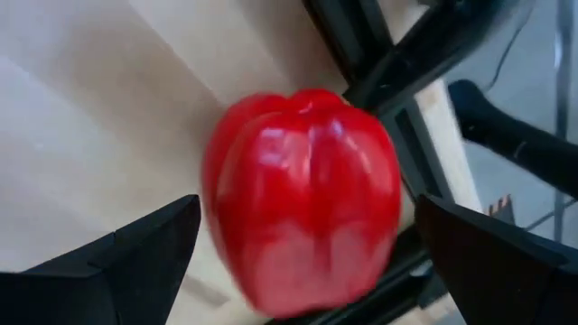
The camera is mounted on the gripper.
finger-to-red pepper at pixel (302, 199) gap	22mm
